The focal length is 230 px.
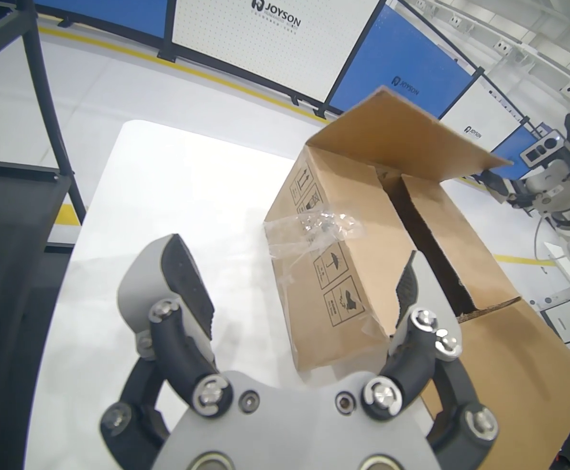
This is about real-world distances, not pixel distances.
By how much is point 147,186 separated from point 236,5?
2139 millimetres

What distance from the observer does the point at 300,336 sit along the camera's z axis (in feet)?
0.882

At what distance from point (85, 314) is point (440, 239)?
0.424 metres

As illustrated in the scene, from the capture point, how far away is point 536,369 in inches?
7.37

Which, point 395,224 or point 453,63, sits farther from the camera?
point 453,63

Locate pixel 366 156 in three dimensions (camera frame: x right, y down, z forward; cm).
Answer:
(10.8, -10.4, 30.1)

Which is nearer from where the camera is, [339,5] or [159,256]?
[159,256]

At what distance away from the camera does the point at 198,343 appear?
8.0 cm

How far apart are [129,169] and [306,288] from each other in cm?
32.2

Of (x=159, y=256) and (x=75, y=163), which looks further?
(x=75, y=163)

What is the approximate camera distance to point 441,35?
6.390 ft

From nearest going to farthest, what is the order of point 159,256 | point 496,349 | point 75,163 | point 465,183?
point 159,256
point 496,349
point 75,163
point 465,183

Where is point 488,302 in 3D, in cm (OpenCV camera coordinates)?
(24.5, 8.1, 25.1)

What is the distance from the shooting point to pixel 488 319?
8.68 inches

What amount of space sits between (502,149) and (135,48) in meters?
4.397

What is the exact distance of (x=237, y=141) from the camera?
1.604 metres

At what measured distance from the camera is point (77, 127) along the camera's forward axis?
1.142 metres

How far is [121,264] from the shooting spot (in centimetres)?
27.3

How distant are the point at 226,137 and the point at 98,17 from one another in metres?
1.344

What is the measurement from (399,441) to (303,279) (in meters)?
0.221

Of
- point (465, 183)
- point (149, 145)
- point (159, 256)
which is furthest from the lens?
point (465, 183)

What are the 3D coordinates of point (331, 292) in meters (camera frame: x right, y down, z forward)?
(0.045, 0.056, 0.221)

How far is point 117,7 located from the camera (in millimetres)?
1570
